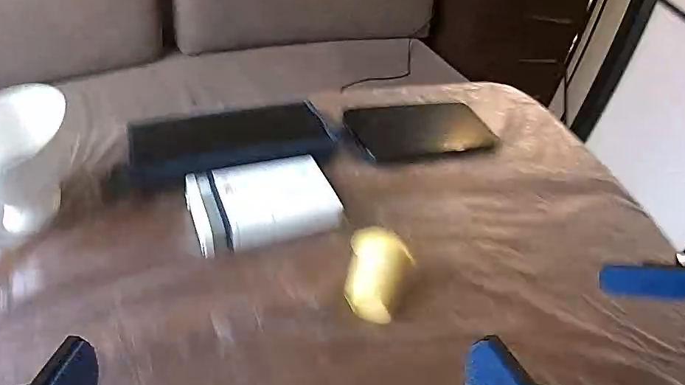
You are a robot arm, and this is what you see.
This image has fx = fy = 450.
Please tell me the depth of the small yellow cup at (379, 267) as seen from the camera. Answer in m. The small yellow cup at (379, 267) is at a depth of 0.229 meters.
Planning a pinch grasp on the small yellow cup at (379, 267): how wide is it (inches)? A gripper closing on the small yellow cup at (379, 267) needs an opening of about 1.2 inches.
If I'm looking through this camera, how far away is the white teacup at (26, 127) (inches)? Seen from the camera, the white teacup at (26, 127) lies at a depth of 9.4 inches.
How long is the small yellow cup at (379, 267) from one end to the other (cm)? Physically, the small yellow cup at (379, 267) is about 4.9 centimeters in length.
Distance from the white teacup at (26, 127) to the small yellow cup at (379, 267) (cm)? Straight-line distance, the small yellow cup at (379, 267) to the white teacup at (26, 127): 22.0 centimeters.
